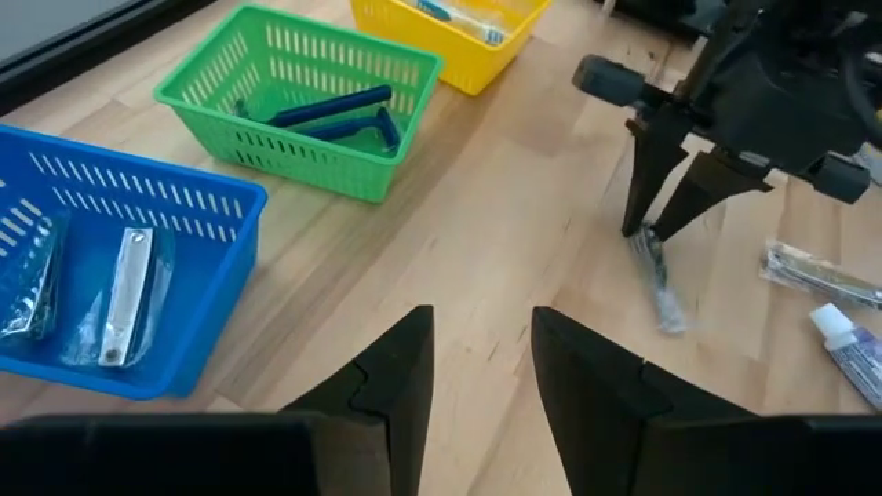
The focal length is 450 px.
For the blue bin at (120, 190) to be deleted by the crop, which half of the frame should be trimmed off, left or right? left
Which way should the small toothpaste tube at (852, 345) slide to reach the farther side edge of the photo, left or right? left
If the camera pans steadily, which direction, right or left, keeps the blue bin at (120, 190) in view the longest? left
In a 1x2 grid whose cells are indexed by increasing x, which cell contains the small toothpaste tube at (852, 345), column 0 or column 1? column 1
